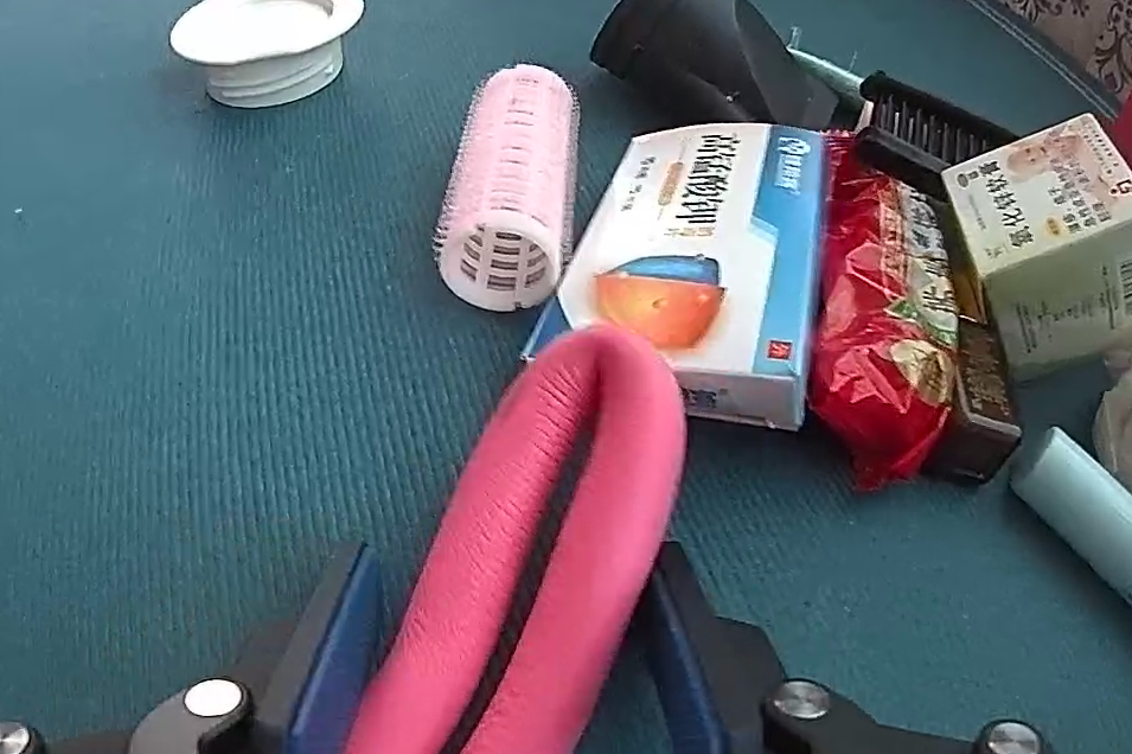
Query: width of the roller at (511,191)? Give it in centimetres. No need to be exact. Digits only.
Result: 3
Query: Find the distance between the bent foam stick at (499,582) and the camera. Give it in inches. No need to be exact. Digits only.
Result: 4
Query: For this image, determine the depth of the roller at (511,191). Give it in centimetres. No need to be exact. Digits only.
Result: 16
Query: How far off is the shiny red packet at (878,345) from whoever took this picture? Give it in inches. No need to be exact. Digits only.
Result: 5
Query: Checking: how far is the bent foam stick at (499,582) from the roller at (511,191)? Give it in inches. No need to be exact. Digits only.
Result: 3
